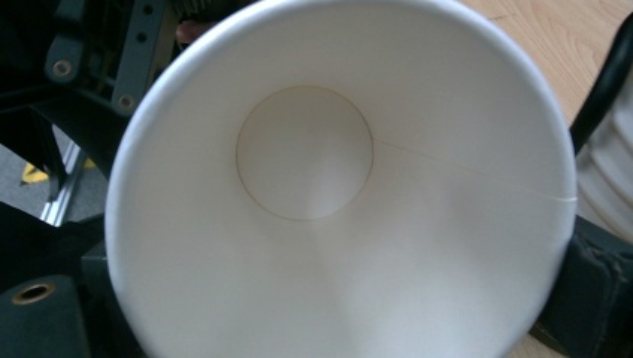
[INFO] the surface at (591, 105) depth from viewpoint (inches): 4
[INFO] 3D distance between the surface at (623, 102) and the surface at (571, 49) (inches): 10
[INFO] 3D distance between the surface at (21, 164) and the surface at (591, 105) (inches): 60
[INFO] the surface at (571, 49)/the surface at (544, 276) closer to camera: surface at (544, 276)
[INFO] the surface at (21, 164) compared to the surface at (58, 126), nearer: surface at (58, 126)
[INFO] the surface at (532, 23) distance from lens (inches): 12
